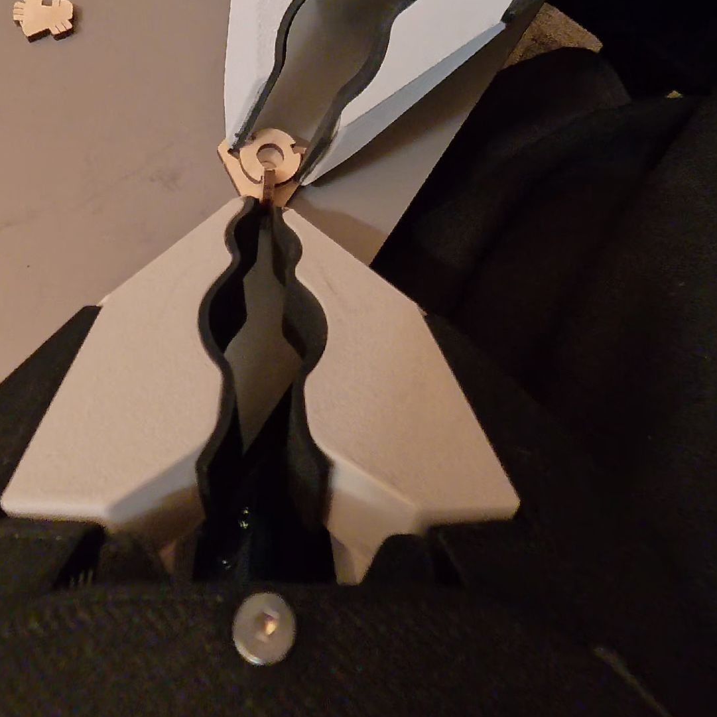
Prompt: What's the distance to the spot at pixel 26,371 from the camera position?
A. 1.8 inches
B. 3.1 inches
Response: B

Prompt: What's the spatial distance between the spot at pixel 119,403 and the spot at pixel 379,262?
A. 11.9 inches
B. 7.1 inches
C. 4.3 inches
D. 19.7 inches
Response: C

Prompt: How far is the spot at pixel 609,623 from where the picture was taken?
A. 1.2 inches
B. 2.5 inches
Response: B

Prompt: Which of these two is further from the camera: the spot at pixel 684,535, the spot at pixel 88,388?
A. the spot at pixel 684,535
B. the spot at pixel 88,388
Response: A

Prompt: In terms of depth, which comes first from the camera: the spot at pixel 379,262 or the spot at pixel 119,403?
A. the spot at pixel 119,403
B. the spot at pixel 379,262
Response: A

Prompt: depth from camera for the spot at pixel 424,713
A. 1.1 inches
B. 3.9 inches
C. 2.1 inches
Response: C

